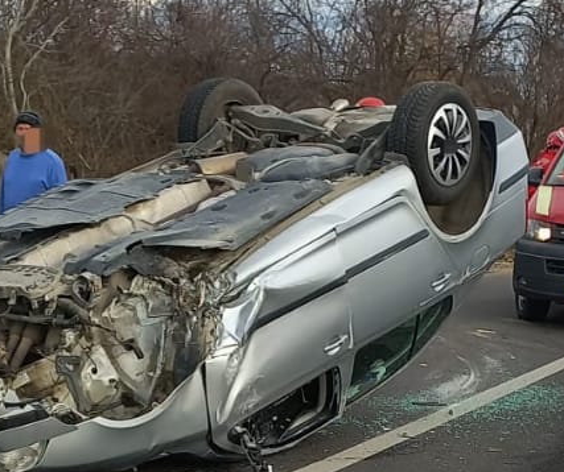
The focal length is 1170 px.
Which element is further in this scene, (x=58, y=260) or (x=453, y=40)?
(x=453, y=40)

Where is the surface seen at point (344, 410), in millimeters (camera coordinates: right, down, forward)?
(327, 917, 6166)

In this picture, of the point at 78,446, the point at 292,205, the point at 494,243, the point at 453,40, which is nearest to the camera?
the point at 78,446

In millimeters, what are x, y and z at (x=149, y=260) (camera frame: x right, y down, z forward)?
(-587, 108, 5289)

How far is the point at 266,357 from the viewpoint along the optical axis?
5271mm

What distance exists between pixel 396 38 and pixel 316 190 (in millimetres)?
16679

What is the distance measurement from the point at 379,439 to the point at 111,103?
50.1ft

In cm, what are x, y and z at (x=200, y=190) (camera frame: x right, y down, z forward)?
(-45, -25, 653)

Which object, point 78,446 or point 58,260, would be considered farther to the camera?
point 58,260

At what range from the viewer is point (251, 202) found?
581cm

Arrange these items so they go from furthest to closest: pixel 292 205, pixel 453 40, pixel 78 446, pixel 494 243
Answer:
pixel 453 40, pixel 494 243, pixel 292 205, pixel 78 446

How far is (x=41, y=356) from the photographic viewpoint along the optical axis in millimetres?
5088

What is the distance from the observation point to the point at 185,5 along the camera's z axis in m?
24.2

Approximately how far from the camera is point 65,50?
2007 cm

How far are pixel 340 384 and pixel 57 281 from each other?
154 cm

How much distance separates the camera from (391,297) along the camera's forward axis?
236 inches

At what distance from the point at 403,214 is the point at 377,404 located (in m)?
1.74

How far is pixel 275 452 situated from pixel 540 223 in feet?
18.4

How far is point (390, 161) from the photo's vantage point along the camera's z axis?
6.31 m

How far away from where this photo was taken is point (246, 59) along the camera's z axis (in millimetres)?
23567

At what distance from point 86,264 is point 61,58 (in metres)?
15.1

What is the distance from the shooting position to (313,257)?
18.1 feet

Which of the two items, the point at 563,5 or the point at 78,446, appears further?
the point at 563,5
